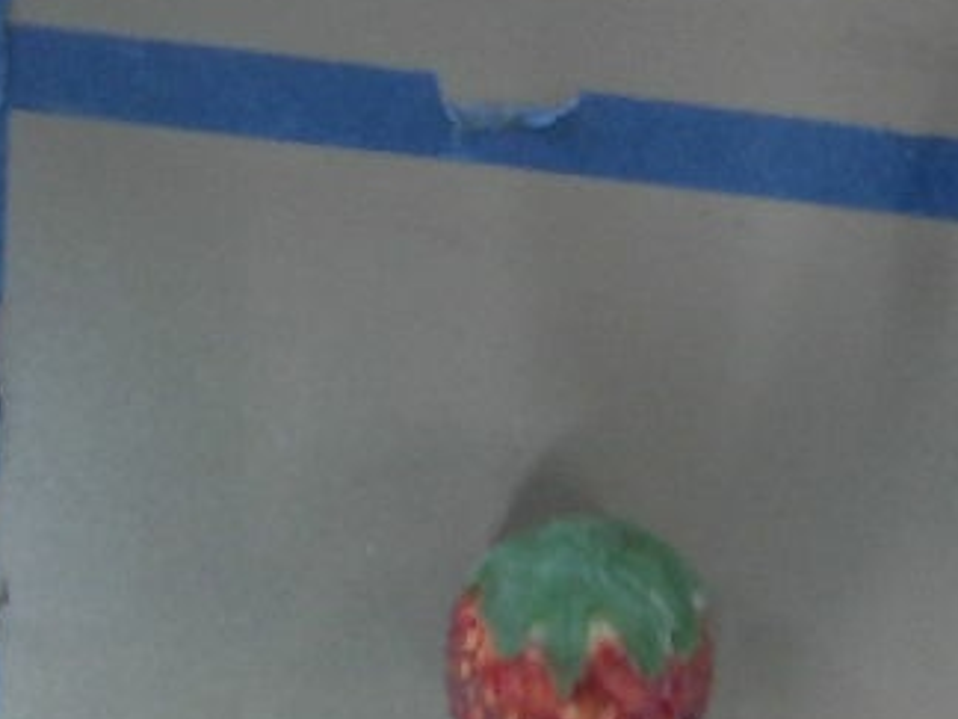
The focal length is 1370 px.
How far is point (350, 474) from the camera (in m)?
0.173
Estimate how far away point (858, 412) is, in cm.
17.1
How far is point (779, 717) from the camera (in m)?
0.185
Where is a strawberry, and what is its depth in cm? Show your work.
Pixel: (581, 649)
Edge pixels: (447, 655), (711, 655)
Span in pixels = 711 − 447 = 264 px
Real span ≈ 3.1 cm
Depth = focal length × real span ÷ span in pixels = 1370 × 3.1 ÷ 264 = 16.1 cm
